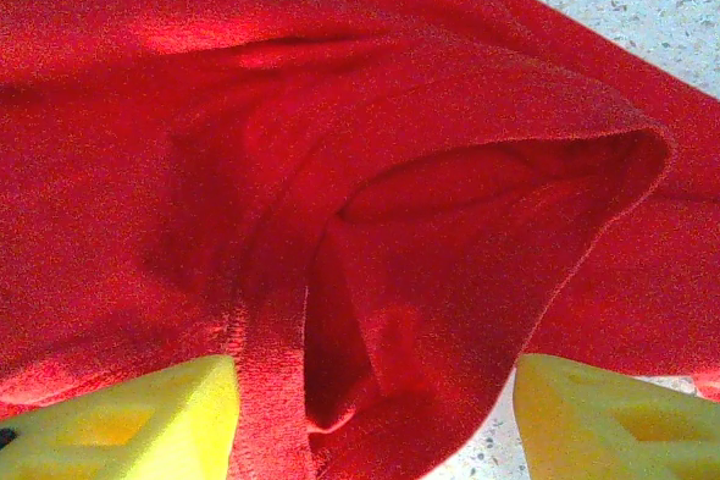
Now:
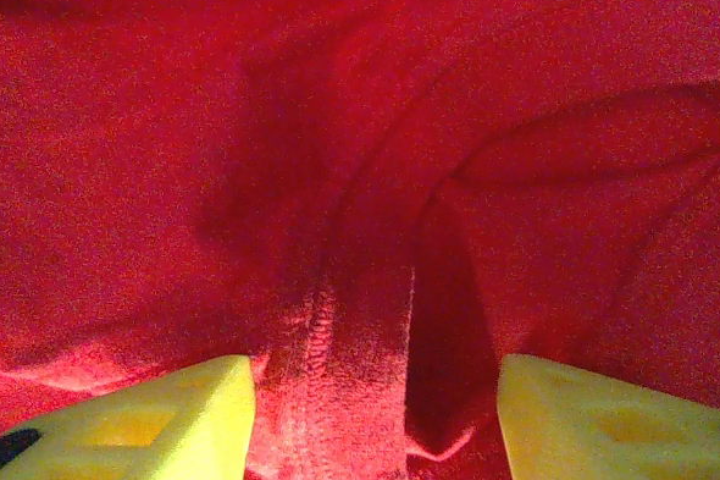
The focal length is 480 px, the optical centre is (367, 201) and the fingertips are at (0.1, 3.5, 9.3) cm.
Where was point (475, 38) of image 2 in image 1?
[345, 112]
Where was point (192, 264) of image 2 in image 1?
[133, 289]
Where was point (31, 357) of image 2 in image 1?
out of view
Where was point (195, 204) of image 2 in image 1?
[136, 241]
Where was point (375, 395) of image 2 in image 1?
[280, 384]
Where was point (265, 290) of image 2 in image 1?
[192, 306]
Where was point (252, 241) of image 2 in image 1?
[181, 268]
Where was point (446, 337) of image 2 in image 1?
[326, 337]
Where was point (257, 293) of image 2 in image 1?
[186, 309]
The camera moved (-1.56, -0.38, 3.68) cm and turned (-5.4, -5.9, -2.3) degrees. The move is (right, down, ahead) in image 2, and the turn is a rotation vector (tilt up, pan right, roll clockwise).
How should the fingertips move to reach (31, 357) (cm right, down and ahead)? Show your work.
Match in image 1: out of view, so can't triangulate
Depth ≈ 10.2 cm
Right of the camera ≈ -7.3 cm
Down from the camera ≈ 3.4 cm
From the fingertips = (right, down, depth) - fingertips = (-7.3, 3.4, 10.2) - (0.1, 3.5, 9.3) = (-7.4, -0.1, 0.9) cm
Would the fingertips close on that exact spot? no
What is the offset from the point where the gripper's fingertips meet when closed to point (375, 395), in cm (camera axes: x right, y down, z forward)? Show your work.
Match in image 1: (280, 384)
Lens distortion: small
Without the rotation = (280, 384) rotated by (5.4, 5.9, 2.3) degrees = (326, 329)
Shift in y = 329 - 395 = -66 px
Pixels from centre = 329 - 201 = 128 px
Depth = (focal length * move down - pixels from centre * move ahead) / shift = (480 * (-0.38) - 128 * 3.68) / (-66) = (-182.4 - 471.04) / (-66) = -653.44 / (-66) = 9.9 cm
Right of the camera = (x - centre x) * depth / focal length = (375 - 367) * 9.9 / 480 = 0.2 cm
Down from the camera = (y - centre y) * depth / focal length = (395 - 201) * 9.9 / 480 = 4.0 cm
From the fingertips = (right, down, depth) - fingertips = (0.2, 4.0, 9.9) - (0.1, 3.5, 9.3) = (0.1, 0.5, 0.6) cm
Would the fingertips close on that exact spot? yes
